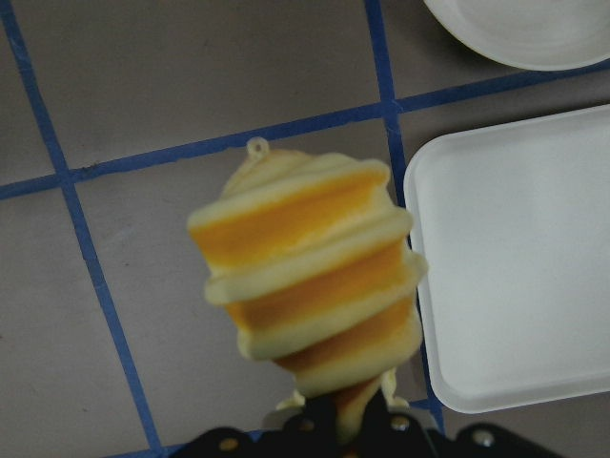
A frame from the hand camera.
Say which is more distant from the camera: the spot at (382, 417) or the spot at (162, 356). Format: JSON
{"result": "spot at (162, 356)"}
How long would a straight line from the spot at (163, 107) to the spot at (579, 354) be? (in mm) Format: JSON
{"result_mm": 374}
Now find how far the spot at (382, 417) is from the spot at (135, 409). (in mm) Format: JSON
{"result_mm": 318}
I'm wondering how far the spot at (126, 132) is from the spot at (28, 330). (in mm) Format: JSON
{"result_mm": 181}
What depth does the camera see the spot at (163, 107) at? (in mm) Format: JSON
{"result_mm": 309}
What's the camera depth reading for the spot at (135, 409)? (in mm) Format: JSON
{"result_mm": 368}
